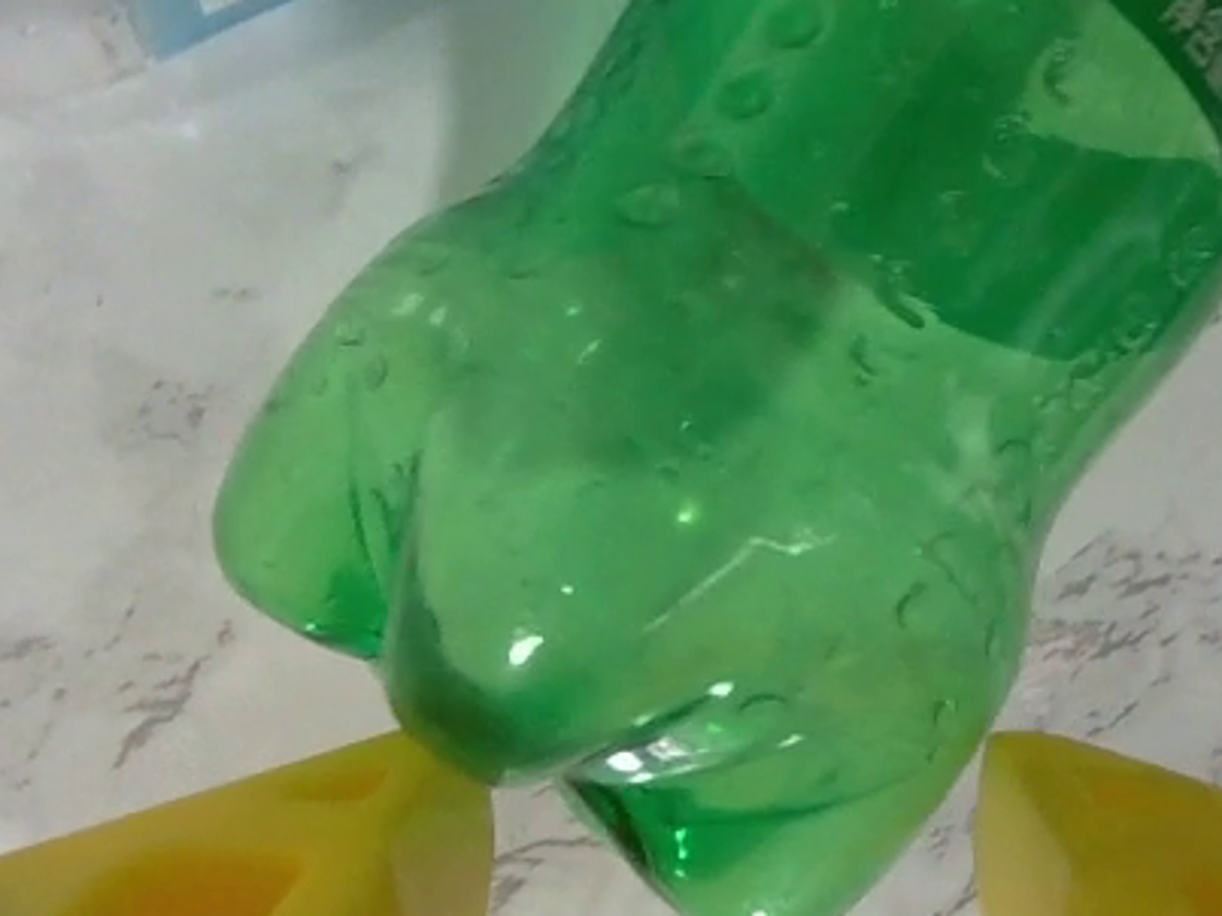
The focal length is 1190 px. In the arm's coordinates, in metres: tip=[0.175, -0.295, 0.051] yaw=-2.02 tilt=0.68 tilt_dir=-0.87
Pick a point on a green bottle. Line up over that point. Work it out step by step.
Green bottle: pixel (671, 462)
Where the gripper would land: (735, 789)
Gap right in the image: about -0.009 m
Gap up in the image: about 0.026 m
Image right, in the arm's axes = (cos(yaw), sin(yaw)) = (cos(-2.02), sin(-2.02)) = (-0.434, -0.901)
Image up, in the arm's axes = (-sin(yaw), cos(yaw)) = (0.901, -0.434)
Move = gap right * image right + gap up * image up = -0.009 * (-0.434, -0.901) + 0.026 * (0.901, -0.434) = (0.027, -0.003) m
Target = tip + move = (0.175, -0.295) + (0.027, -0.003) = (0.202, -0.298) m
Distance to move = sqrt(0.027^2 + (-0.003)^2) = 0.027 m
Lined up to begin with (within 0.02 m)? 0.027 >= 0.02, so no
